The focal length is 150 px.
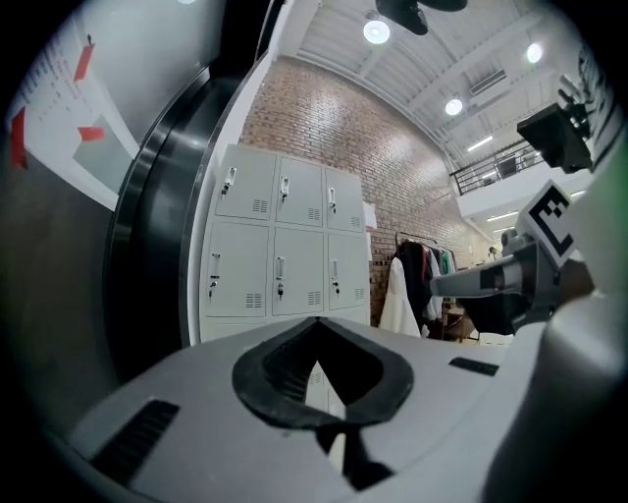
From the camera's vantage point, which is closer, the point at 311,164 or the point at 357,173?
the point at 311,164

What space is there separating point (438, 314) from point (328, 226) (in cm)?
149.1

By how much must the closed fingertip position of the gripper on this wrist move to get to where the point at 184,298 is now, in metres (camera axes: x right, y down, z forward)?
(-0.443, 0.111, 0.279)

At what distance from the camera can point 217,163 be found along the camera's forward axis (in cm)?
64.3

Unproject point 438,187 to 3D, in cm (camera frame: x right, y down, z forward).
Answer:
(313.9, -158.7, 296.4)

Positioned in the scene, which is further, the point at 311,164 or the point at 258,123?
the point at 258,123

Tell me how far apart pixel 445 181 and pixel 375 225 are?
4395mm

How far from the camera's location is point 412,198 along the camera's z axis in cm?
214.0

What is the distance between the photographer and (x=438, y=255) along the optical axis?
4.689 ft

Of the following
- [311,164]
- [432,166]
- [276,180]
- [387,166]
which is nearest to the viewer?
[276,180]

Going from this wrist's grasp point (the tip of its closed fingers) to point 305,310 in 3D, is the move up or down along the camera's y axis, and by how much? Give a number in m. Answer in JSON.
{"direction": "down", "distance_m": 0.246}

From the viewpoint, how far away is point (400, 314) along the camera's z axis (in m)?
1.072

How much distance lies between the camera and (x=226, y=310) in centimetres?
54.4

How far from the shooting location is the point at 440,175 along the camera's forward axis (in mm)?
3323

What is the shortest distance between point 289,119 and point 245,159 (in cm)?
118.3

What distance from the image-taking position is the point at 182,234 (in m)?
0.379

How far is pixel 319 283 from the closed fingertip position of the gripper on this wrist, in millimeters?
644

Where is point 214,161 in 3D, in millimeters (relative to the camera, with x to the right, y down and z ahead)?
(-520, -455, 613)

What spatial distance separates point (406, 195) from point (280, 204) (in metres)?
2.219

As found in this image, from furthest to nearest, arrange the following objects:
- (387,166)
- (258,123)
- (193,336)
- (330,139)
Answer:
(387,166), (330,139), (258,123), (193,336)

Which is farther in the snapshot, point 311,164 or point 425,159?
point 425,159

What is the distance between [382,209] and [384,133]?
1835 millimetres

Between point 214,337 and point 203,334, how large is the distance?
0.157ft

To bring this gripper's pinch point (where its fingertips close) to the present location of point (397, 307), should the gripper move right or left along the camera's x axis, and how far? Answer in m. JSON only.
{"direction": "right", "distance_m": 0.685}

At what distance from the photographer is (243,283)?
595 mm

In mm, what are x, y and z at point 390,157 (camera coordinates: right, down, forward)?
(1248, -1525, 2075)

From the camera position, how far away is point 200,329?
48.3 centimetres
